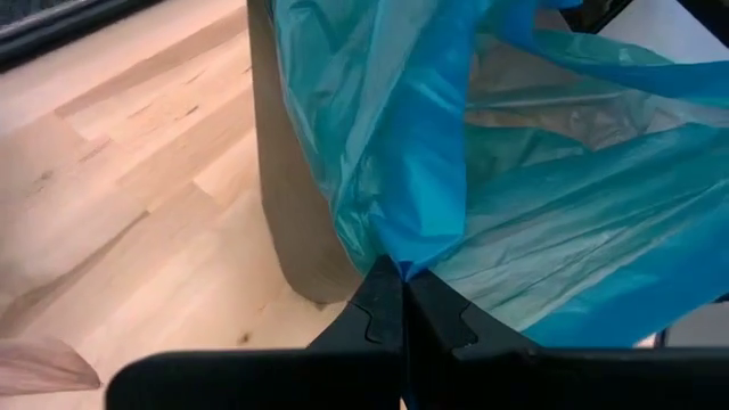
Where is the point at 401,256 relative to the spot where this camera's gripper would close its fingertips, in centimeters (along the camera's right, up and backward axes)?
(-0.1, 0.6, 0.9)

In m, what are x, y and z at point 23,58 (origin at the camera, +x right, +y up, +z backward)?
(-0.320, 0.140, -0.340)

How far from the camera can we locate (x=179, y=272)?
32.0cm

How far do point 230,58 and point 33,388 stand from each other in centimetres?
35.5

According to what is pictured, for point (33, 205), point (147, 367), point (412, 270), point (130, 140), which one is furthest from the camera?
point (130, 140)

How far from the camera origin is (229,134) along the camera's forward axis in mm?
386

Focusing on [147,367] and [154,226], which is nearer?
[147,367]

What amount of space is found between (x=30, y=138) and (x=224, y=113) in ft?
0.544

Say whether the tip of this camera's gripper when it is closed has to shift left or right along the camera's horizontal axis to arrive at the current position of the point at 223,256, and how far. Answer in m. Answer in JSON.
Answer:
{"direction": "left", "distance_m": 0.142}

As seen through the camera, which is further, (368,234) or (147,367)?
(368,234)

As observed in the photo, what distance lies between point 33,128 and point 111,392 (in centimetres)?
40.6

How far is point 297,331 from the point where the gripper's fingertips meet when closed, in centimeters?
25.5

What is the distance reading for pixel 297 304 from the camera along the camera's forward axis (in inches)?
13.53

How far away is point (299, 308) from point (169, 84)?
0.269 meters

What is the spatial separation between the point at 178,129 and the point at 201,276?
0.153m

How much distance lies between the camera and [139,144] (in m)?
0.350

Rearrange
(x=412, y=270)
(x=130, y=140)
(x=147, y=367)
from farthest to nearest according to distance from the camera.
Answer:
(x=130, y=140), (x=412, y=270), (x=147, y=367)

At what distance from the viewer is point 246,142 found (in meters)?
0.389

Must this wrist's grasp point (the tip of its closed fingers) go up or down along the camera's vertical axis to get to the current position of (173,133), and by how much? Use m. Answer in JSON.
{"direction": "up", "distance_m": 0.094}

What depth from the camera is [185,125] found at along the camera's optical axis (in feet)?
1.224

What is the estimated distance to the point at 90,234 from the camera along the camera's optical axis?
30.7 centimetres

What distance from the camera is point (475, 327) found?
6.4cm

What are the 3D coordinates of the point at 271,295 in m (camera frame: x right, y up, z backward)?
(-0.088, -0.079, -0.339)

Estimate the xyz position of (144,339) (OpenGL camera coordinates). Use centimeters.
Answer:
(-17.8, -10.5, -29.2)

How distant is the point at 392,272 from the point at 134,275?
0.299 m

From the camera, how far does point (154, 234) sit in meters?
0.325

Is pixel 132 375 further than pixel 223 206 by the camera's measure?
No
